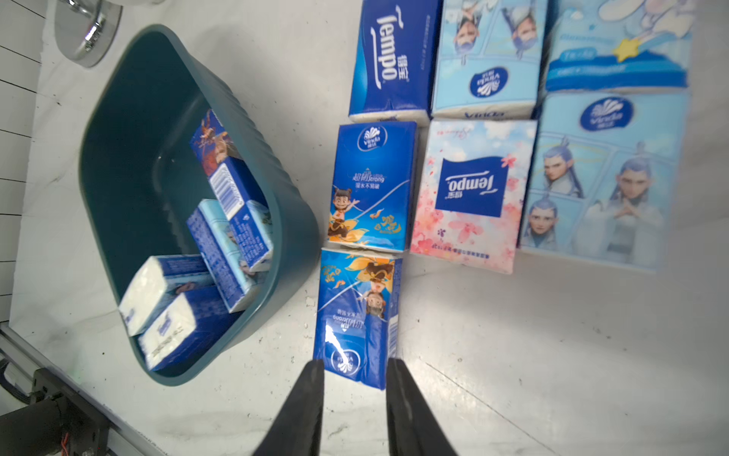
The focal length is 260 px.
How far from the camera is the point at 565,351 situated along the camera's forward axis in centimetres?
13.8

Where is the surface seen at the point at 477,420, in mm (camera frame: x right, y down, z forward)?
(75, 108, 153)

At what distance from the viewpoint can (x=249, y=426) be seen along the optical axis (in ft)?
0.735

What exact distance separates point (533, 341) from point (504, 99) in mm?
124

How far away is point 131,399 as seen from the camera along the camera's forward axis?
0.297m

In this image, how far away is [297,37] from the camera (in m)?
0.224

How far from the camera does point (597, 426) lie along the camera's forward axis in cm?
13.1

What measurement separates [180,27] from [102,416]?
1.474 ft

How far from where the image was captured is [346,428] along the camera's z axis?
0.615 feet

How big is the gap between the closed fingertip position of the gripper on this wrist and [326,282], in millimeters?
76

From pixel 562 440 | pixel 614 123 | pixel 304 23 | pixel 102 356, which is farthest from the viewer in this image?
pixel 102 356

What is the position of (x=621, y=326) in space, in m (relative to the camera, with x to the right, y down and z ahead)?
(0.137, 0.047, 0.130)

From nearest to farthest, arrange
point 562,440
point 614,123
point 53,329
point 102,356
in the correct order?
point 614,123 → point 562,440 → point 102,356 → point 53,329

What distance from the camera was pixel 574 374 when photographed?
0.136 m

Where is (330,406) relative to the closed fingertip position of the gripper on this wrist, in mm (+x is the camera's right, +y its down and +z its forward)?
(-18, 76, 98)

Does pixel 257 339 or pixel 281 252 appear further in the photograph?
pixel 257 339

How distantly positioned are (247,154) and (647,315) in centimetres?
22.5

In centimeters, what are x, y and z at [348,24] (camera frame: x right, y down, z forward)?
(-0.4, -15.1, 20.3)

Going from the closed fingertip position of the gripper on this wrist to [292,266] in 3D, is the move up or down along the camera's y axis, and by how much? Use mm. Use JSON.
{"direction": "up", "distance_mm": 29}

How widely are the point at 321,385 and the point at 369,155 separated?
0.390 feet

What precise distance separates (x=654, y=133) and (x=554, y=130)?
35 mm

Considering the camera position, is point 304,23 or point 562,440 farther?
point 304,23

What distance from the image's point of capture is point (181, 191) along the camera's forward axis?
10.78 inches

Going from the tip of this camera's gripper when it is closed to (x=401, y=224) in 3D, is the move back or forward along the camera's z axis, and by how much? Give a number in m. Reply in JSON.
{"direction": "forward", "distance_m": 0.055}

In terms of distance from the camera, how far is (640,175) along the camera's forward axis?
10.9 centimetres

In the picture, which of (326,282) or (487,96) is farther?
(326,282)

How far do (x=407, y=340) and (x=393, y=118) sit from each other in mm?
136
